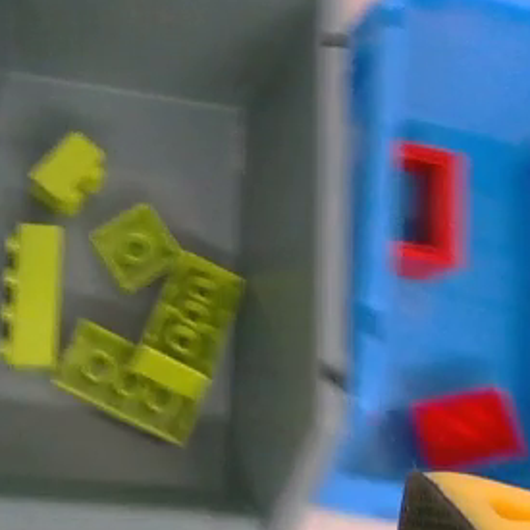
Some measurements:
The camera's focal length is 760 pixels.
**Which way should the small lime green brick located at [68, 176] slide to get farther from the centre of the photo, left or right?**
left

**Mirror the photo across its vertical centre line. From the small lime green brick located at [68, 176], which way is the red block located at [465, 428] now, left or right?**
left

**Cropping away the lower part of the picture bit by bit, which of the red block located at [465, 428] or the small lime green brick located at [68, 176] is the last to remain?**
the small lime green brick

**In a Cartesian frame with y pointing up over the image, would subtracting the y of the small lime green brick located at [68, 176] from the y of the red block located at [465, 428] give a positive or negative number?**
negative

